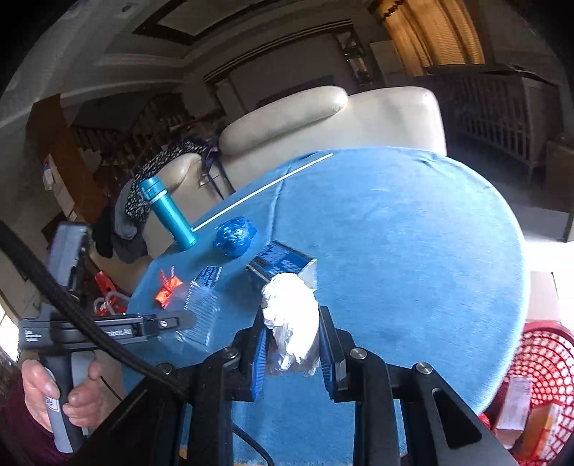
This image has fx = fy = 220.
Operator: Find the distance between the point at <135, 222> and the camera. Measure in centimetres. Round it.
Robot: Close to 94 cm.
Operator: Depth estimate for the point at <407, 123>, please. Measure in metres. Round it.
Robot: It's 0.61 m away.
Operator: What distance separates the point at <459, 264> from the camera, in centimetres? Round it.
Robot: 20 cm from the camera.
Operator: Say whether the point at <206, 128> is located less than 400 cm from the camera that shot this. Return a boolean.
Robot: True
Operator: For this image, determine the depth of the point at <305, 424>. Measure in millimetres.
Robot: Approximately 146 mm.
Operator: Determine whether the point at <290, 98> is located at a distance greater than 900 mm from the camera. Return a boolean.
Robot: False
